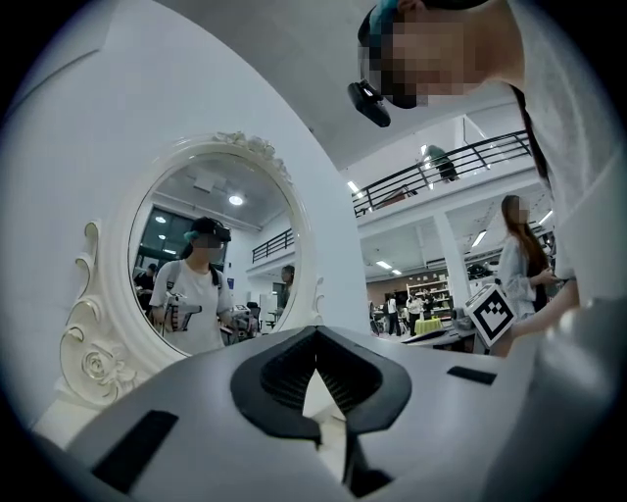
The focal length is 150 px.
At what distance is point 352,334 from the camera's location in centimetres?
9.0

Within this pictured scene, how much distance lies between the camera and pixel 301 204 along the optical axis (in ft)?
1.753

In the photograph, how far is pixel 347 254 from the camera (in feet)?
2.595

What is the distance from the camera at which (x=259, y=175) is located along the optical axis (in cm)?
47.5

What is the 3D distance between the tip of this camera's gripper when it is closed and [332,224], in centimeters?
66.9

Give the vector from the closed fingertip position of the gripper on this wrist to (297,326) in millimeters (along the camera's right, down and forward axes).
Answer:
(-53, 152, 273)

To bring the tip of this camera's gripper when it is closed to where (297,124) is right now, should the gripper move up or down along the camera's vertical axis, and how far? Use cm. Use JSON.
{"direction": "up", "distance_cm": 93.4}

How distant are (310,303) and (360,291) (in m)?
0.463

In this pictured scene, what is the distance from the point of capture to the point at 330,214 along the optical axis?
2.492 feet

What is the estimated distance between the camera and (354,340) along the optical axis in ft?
0.261

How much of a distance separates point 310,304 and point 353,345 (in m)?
0.387

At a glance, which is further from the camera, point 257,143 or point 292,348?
point 257,143

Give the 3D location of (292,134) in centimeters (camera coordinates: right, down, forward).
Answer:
(-11.8, -66.1, 70.1)

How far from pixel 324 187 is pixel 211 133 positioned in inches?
24.43

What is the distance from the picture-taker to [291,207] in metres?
0.527

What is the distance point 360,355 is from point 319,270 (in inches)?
18.34

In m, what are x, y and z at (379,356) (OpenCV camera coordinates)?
(0.033, 0.053, 0.062)

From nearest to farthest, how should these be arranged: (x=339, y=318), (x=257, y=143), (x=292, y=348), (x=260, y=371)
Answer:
(x=260, y=371)
(x=292, y=348)
(x=257, y=143)
(x=339, y=318)

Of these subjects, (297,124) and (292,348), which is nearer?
(292,348)

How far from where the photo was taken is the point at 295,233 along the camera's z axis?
532 mm

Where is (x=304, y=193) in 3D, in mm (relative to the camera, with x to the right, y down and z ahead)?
(-39, -245, 595)

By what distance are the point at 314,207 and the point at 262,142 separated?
1.092 ft

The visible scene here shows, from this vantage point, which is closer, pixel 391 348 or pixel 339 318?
pixel 391 348

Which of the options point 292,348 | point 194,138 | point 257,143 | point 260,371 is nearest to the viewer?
point 260,371

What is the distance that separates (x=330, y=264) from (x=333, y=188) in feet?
1.906

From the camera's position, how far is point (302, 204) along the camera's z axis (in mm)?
537

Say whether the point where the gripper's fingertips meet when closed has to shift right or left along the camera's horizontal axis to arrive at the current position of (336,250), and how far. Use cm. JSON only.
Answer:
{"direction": "right", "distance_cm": 10.2}
